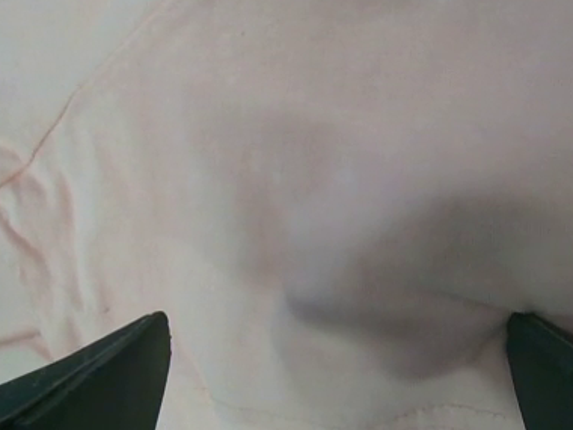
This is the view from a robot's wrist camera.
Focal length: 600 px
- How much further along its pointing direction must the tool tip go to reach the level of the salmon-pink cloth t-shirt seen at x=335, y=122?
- roughly 0.038 m
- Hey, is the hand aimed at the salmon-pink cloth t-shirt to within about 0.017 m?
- nope
